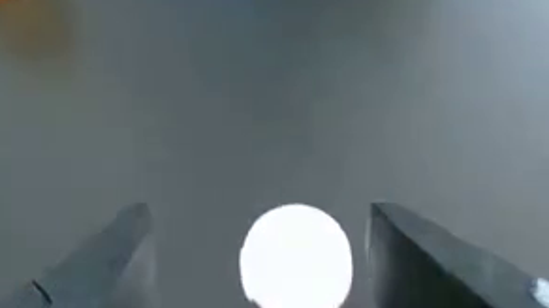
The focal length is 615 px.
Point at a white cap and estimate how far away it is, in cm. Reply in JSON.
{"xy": [292, 273], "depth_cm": 14.7}
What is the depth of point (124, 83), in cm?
26.5
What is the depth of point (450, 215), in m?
0.215
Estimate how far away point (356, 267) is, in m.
0.210
